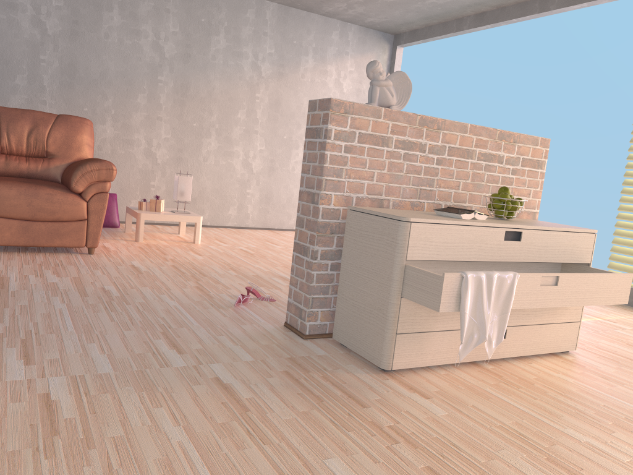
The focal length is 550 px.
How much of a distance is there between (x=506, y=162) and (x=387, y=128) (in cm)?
79

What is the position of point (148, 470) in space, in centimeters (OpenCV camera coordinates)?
(-40, 56, 131)

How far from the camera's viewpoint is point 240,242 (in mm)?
5088

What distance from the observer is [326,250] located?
2425mm

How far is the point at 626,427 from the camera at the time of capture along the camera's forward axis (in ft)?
6.14

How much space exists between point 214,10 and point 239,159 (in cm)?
153

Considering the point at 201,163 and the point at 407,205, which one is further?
the point at 201,163

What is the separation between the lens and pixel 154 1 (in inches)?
210

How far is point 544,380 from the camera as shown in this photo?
2.25 m

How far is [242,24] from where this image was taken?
578cm

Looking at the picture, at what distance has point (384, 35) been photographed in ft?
21.8

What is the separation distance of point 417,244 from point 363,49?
16.4 feet

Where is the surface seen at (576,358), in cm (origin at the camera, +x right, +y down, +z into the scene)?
(124, 57, 261)

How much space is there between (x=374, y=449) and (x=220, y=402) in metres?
0.50

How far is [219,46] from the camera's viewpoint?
224 inches

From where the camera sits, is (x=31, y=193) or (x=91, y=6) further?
(x=91, y=6)

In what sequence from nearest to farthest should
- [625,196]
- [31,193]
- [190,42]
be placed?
[31,193] < [625,196] < [190,42]

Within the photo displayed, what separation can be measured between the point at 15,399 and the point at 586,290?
2134 mm

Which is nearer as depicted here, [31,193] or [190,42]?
[31,193]

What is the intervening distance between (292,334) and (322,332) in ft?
0.45

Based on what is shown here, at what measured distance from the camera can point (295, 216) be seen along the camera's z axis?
6.45 m

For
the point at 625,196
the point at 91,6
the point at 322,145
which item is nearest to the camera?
the point at 322,145

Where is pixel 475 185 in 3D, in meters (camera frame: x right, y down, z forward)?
(0.81, -0.26, 2.80)
